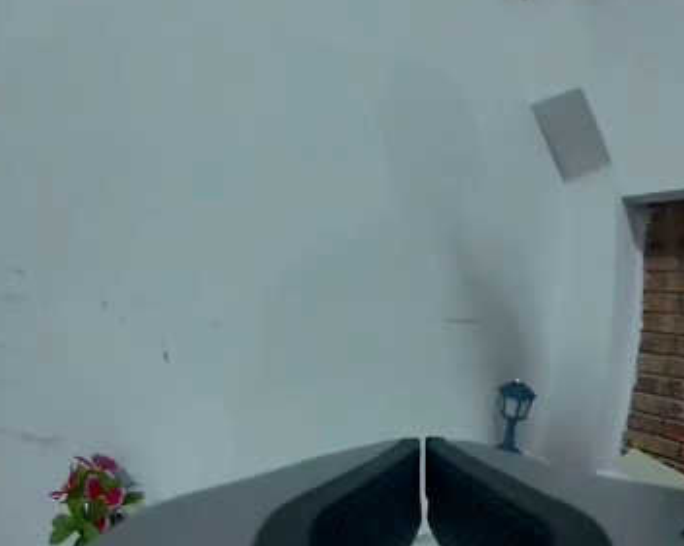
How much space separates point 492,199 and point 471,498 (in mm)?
602

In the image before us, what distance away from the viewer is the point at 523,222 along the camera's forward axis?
590 millimetres

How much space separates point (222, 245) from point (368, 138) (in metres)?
0.271

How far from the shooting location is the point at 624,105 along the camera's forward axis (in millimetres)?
508

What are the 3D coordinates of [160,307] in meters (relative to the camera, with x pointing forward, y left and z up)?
(0.345, 0.223, -0.039)

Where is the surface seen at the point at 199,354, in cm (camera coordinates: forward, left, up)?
(35.8, 18.2, -9.8)

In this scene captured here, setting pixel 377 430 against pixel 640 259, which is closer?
pixel 377 430

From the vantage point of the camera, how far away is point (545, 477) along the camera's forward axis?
0.190ft

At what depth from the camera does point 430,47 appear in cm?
50.6

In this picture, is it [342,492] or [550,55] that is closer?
[342,492]

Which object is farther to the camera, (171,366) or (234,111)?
(234,111)

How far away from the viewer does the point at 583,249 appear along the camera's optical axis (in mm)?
587

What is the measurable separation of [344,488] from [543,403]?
2.646ft

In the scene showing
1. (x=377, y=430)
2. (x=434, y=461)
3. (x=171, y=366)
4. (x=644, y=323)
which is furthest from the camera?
(x=644, y=323)

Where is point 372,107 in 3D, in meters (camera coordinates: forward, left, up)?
(0.457, -0.040, 0.275)

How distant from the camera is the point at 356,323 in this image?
0.435 m

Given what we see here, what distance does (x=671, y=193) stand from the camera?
42.4 cm

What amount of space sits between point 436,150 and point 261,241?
1.139 feet

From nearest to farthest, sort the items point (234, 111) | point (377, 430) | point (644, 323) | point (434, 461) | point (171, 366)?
point (434, 461) → point (171, 366) → point (234, 111) → point (377, 430) → point (644, 323)

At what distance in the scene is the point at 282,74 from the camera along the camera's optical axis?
40.4 centimetres

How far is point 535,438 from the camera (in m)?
0.599

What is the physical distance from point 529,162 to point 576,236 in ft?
0.771

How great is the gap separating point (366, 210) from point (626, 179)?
69.2 centimetres
